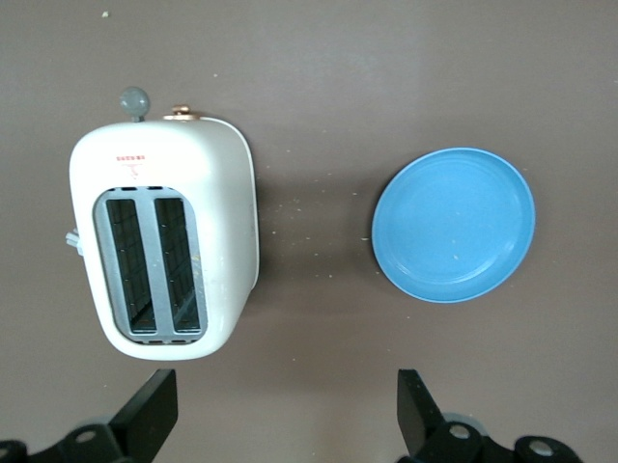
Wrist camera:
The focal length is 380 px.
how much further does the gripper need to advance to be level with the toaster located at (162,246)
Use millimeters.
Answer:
That'd be 165 mm.
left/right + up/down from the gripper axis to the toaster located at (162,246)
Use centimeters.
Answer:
Go 12.0 cm to the left and 3.8 cm up.
